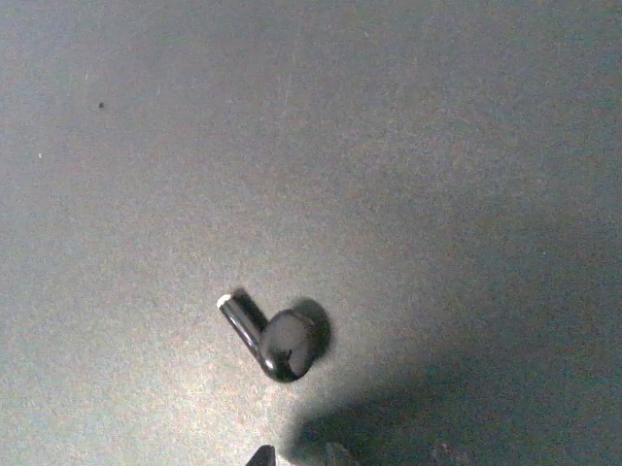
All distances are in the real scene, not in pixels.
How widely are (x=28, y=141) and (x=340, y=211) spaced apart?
12.6cm

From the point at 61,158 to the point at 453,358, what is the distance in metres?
0.145

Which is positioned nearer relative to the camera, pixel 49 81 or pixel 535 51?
pixel 535 51

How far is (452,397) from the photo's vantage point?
103 millimetres

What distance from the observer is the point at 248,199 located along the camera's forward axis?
0.405 ft

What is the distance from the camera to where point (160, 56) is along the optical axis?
0.137 metres

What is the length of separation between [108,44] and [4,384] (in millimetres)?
131

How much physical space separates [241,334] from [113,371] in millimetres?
51

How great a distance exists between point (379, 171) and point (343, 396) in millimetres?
60

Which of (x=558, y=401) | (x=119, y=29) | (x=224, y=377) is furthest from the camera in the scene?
(x=119, y=29)

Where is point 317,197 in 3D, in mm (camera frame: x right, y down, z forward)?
(2, -10, 117)

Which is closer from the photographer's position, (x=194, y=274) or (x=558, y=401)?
(x=558, y=401)

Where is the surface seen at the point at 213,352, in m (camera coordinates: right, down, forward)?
(-0.029, 0.036, 0.124)

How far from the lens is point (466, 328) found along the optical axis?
10.3 centimetres

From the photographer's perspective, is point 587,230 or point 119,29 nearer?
point 587,230

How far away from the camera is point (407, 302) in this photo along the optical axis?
0.108 m

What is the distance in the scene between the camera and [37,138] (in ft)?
0.501

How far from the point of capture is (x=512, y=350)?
0.327ft

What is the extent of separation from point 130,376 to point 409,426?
8.7 centimetres

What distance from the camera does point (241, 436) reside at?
11.9 centimetres

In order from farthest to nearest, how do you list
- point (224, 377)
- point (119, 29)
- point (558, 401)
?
point (119, 29) > point (224, 377) > point (558, 401)

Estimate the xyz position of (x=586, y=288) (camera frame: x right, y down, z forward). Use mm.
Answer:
(61, 12, 96)

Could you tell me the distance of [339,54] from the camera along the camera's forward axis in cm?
11.7
